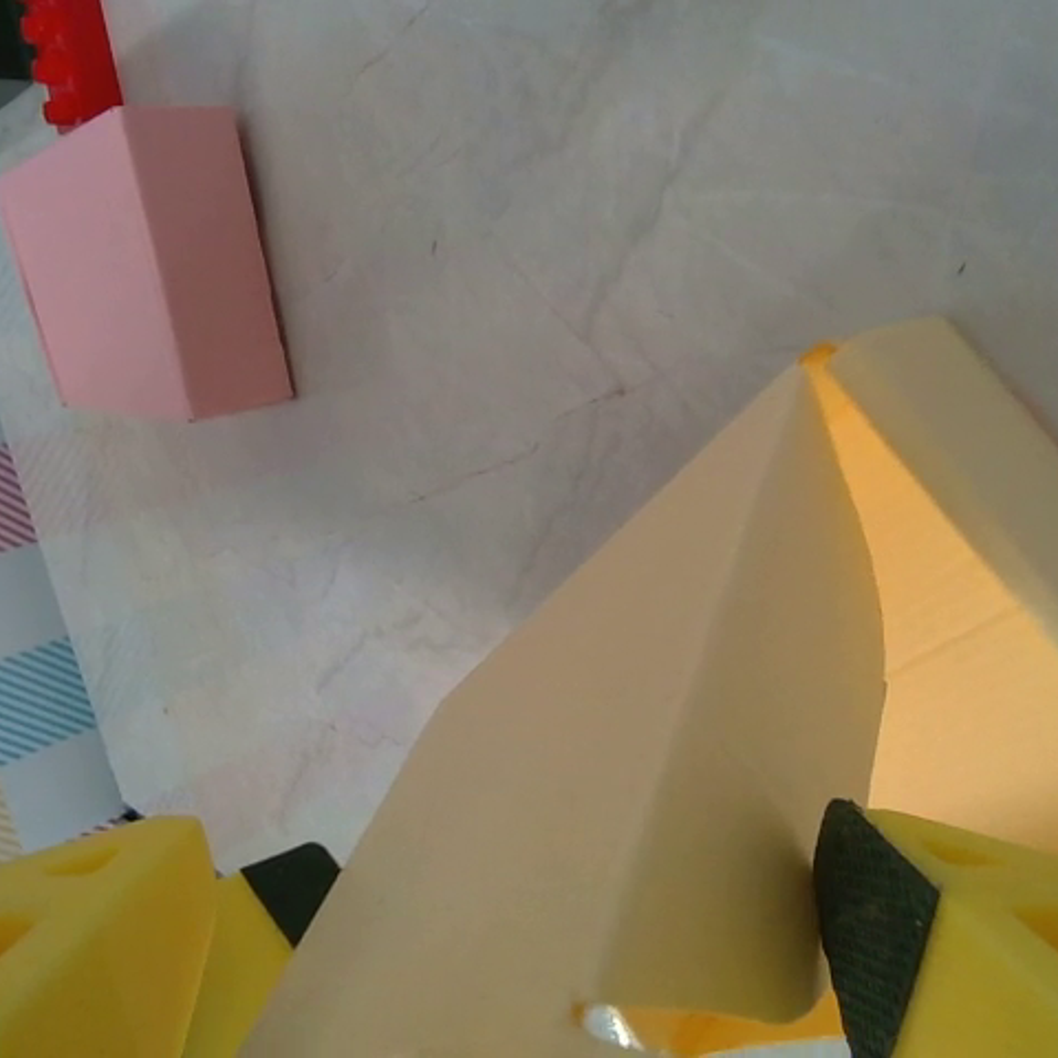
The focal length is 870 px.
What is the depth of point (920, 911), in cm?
7.1
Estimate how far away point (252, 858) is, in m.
0.53
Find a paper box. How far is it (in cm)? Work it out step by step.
Position in the image: (128, 221)
Edge pixels: (106, 112), (171, 418)
Apparent size = √((171 - 106)² + (418 - 112)²) = 313 px
Actual size ≈ 10.1 cm
Distance = focal length × actual size / apparent size = 870 × 10.1 / 313 = 28.1 cm
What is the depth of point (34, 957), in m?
0.06
